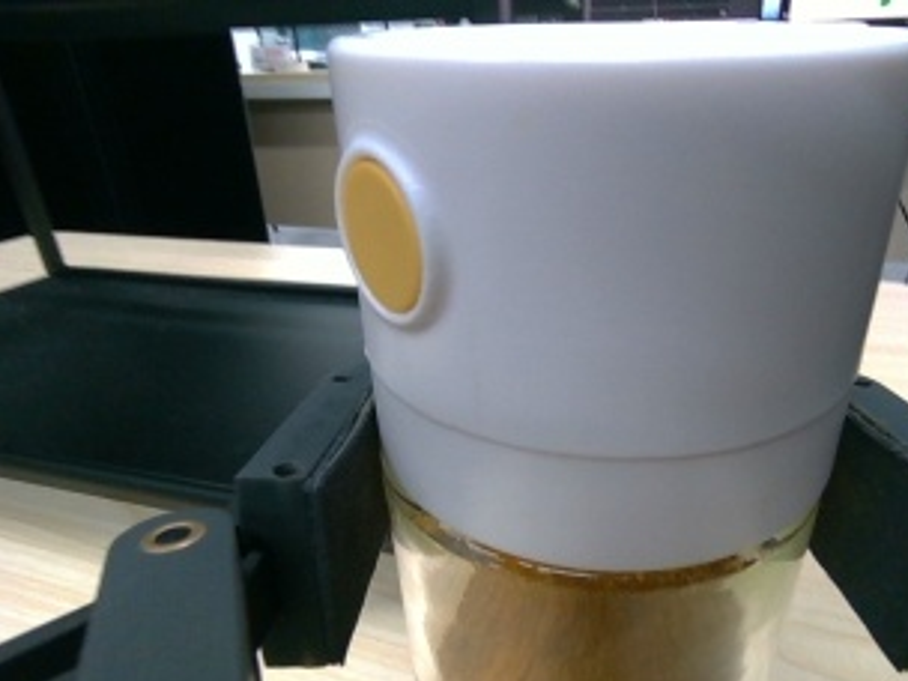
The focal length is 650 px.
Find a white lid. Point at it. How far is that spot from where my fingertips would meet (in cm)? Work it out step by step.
Where the fingertips would meet: pixel (582, 409), depth ~ 11.2 cm
White lid: pixel (631, 252), depth ~ 5.2 cm
Forward = object depth - fingertip depth = 5.2 - 11.2 = -6.0 cm
Right of the fingertips ~ -0.1 cm
Down from the fingertips ~ -1.7 cm
Distance = sqrt(forward**2 + right**2 + down**2) = sqrt((-6.0)**2 + (-0.1)**2 + (-1.7)**2) = 6.2 cm
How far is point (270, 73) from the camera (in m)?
1.647
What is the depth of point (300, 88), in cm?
161.4
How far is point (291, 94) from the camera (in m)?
1.622
